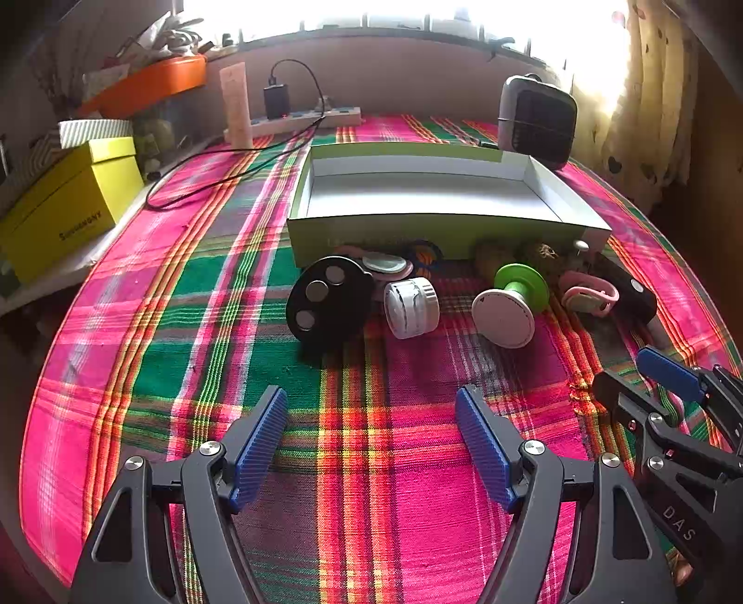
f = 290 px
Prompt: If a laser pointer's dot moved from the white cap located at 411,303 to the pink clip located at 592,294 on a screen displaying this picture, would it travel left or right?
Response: right

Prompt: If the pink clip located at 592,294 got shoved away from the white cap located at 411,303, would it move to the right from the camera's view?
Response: yes

